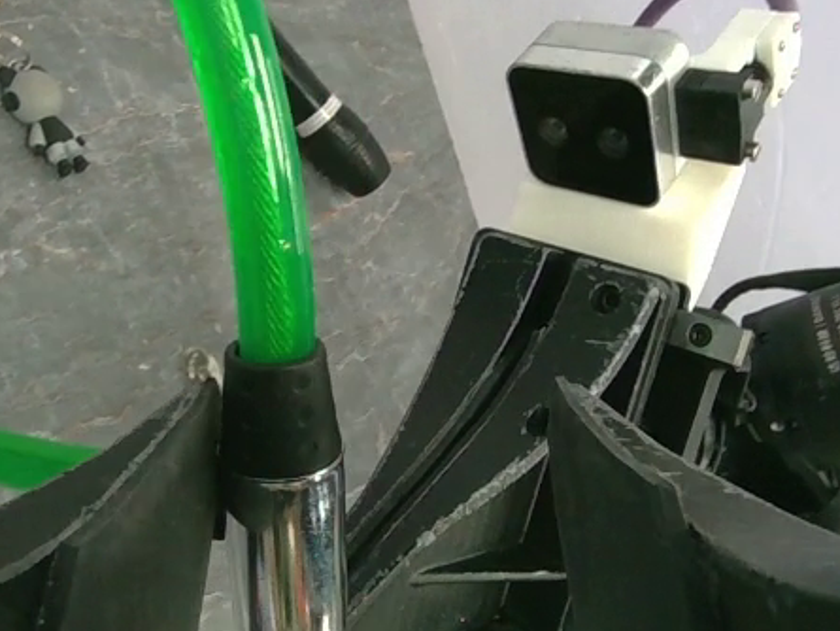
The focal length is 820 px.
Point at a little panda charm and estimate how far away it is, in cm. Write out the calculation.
Pixel: (31, 89)
Endpoints: (19, 68), (66, 175)
Size in the image = √((66 - 19)² + (175 - 68)²) = 117 px
Physical size ≈ 5.5 cm
Depth = focal length × physical size / size in the image = 820 × 5.5 / 117 = 38.5 cm
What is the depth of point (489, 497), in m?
0.181
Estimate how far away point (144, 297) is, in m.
0.430
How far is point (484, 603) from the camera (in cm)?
20.0
